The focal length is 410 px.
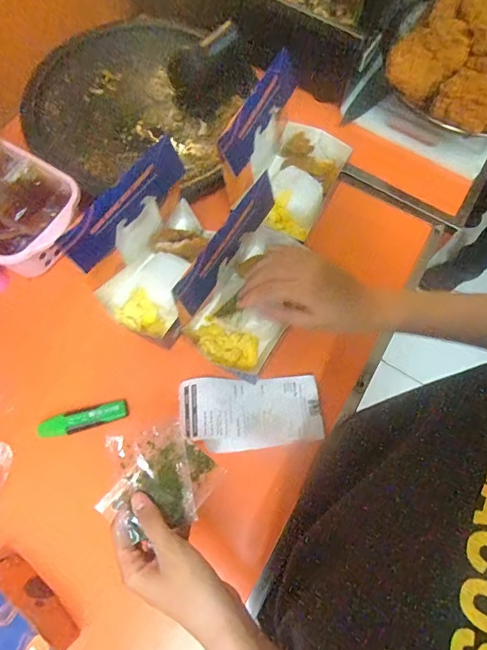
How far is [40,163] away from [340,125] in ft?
1.60

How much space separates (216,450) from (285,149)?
0.46m

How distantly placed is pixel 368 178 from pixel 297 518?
52.0 cm

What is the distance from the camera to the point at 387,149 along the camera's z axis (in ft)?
2.34

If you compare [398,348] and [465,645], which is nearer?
[465,645]

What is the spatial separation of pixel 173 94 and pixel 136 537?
637mm

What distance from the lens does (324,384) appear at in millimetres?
516

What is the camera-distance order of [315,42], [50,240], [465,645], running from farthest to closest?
[315,42]
[50,240]
[465,645]

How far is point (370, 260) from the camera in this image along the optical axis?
71.0cm

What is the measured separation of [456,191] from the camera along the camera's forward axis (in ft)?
2.33

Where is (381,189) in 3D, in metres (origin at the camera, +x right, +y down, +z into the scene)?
(0.221, -0.216, 0.652)

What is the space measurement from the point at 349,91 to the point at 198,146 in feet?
0.95

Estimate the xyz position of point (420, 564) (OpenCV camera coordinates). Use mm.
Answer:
(119, 160, 273)

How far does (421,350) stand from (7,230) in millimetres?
517

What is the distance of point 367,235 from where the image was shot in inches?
27.15

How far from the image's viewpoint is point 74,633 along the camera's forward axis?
412mm

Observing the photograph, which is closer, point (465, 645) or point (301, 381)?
point (465, 645)

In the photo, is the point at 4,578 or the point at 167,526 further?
the point at 4,578

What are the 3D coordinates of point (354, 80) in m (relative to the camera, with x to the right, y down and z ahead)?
(0.184, -0.407, 0.680)

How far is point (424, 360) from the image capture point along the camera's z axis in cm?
41.2

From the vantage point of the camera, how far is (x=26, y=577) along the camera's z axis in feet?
1.40

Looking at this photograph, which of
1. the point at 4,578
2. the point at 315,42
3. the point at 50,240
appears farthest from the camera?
the point at 315,42

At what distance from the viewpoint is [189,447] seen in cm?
38.7
